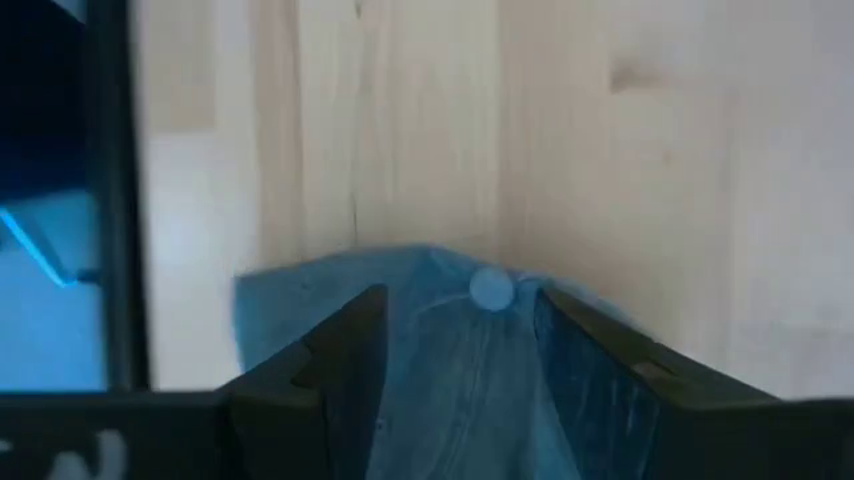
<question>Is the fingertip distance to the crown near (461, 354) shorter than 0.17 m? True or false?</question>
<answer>True</answer>
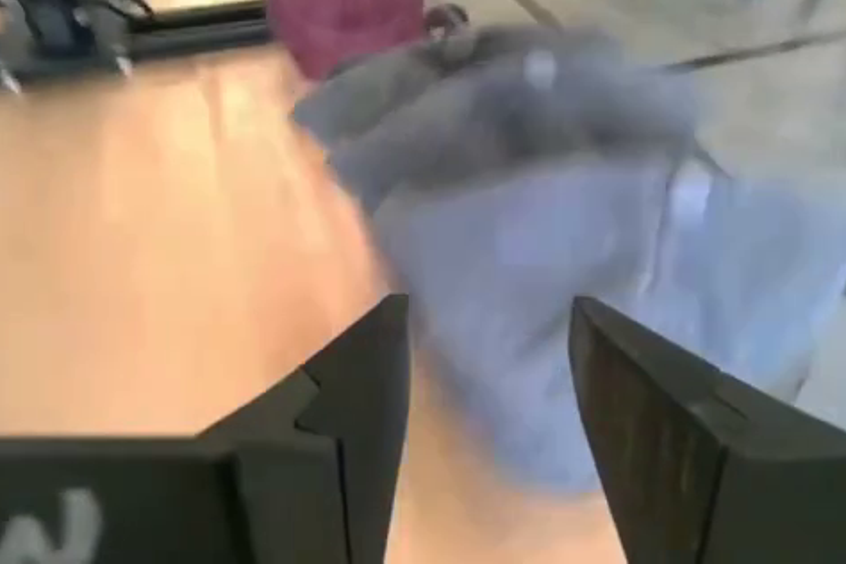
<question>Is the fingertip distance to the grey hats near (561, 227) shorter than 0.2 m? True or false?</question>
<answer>True</answer>
